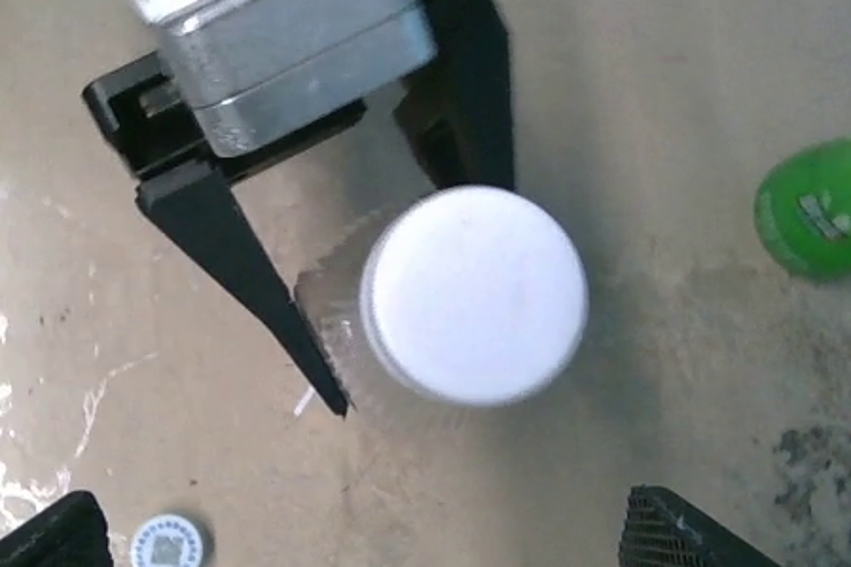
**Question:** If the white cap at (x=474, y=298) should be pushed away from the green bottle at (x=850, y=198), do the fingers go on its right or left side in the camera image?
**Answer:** right

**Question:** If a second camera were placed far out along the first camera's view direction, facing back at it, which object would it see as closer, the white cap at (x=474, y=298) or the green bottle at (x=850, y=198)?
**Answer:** the green bottle

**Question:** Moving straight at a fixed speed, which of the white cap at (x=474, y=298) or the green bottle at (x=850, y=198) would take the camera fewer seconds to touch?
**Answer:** the white cap

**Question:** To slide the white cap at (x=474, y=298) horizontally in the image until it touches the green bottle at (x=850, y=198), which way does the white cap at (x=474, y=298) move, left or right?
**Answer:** right

